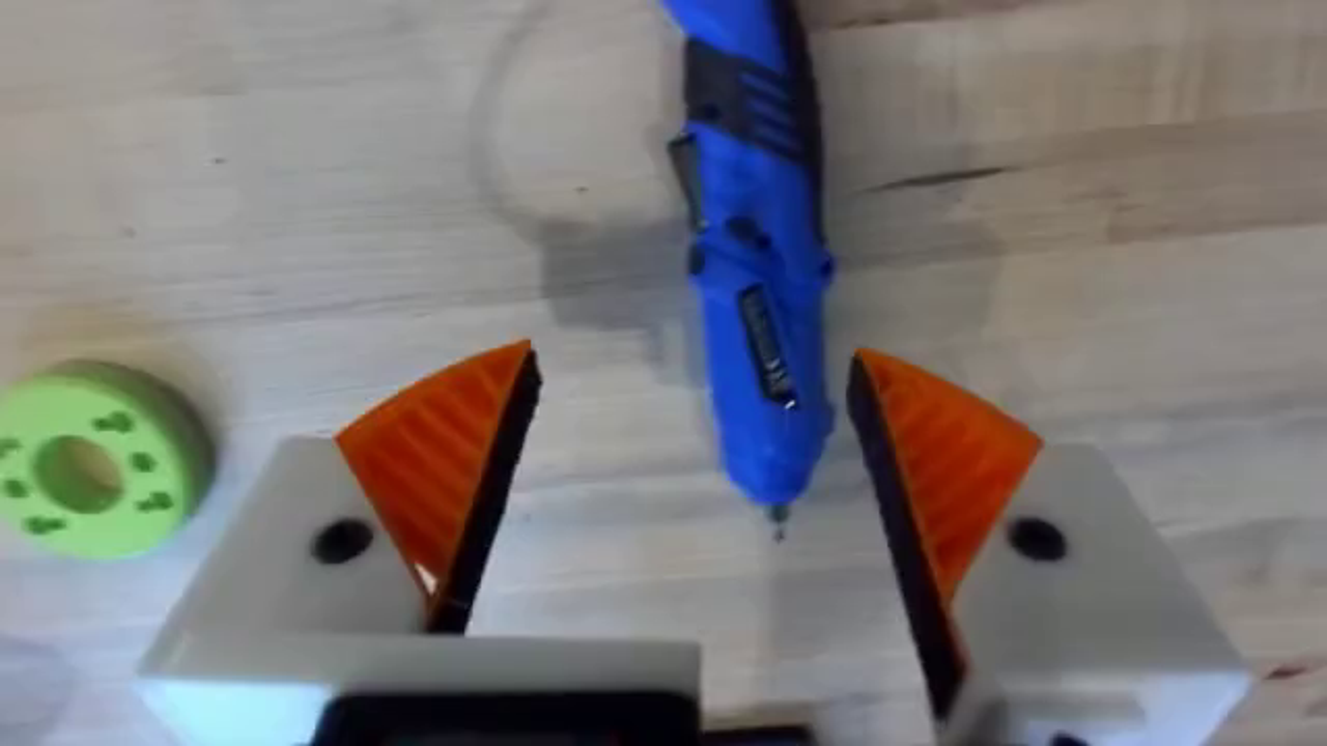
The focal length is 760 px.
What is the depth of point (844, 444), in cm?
34.0
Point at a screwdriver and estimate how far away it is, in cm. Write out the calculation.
Position in the image: (751, 270)
Edge pixels: (688, 271), (833, 260)
Size in the image = √((833 − 688)² + (271 − 260)²) = 145 px
Actual size ≈ 5.4 cm
Distance from the camera = focal length × actual size ÷ size in the image = 760 × 5.4 ÷ 145 = 28.3 cm
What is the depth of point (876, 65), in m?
0.286
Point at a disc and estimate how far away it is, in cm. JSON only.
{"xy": [86, 456], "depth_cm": 33.3}
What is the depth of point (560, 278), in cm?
31.3
